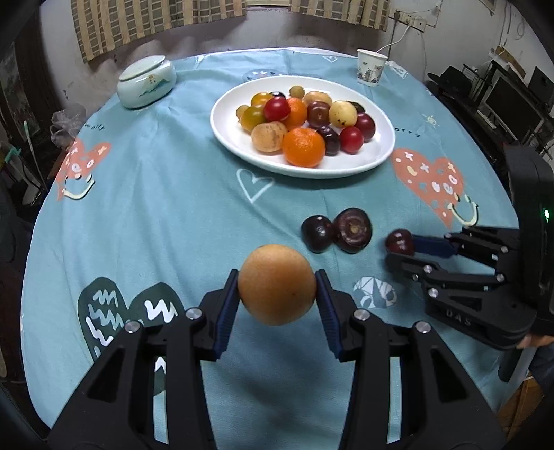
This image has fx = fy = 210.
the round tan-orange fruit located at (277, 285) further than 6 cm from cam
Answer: yes
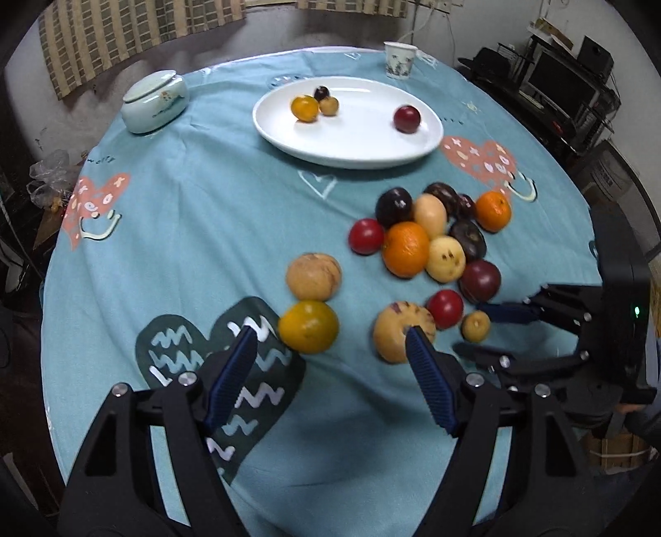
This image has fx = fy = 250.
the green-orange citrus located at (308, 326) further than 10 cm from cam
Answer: yes
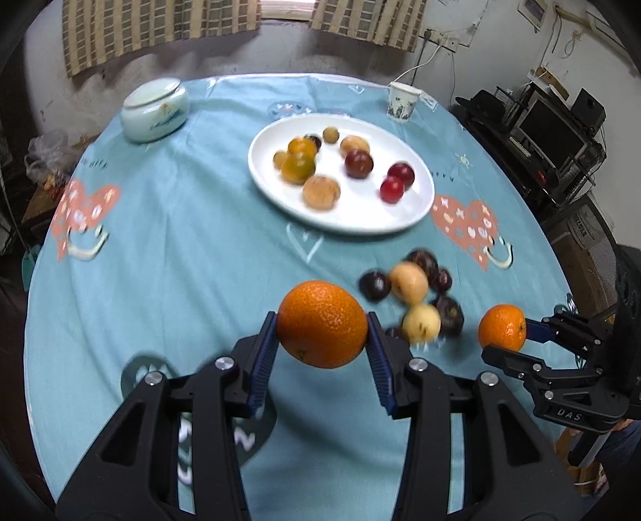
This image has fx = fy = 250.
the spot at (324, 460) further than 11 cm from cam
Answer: yes
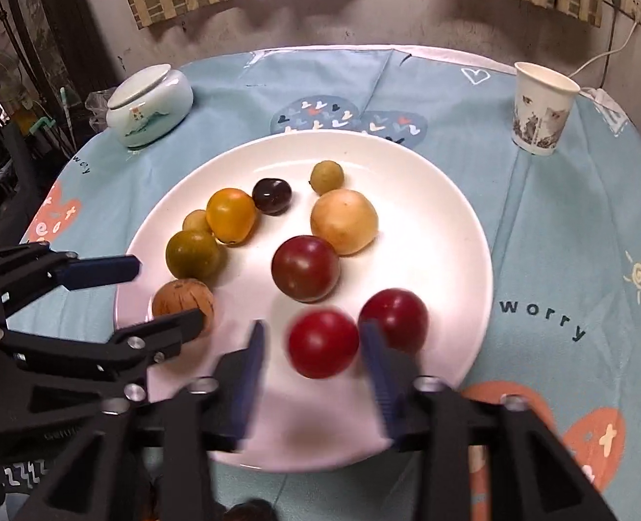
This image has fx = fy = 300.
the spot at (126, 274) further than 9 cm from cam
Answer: yes
